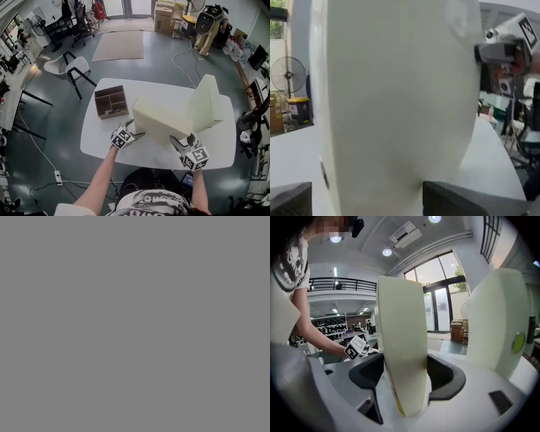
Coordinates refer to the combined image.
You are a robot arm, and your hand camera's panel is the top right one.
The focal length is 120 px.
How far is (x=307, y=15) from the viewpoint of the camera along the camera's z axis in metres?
2.09

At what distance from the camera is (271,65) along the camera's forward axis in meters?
1.69

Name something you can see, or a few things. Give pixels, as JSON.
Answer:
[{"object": "slab", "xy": [392, 62]}]

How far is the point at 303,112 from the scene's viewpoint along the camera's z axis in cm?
189.5

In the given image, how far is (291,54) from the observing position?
1936 mm

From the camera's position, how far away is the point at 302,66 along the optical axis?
2.07 meters

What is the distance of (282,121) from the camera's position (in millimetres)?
1552

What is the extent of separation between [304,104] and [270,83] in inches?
44.22

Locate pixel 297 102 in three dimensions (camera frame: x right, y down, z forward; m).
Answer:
(-1.950, -0.154, 1.743)

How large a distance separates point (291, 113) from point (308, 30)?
2107 millimetres

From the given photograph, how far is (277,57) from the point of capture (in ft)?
5.94

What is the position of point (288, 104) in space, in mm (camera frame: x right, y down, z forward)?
(-2180, -135, 1723)

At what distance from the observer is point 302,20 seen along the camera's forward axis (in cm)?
201.4
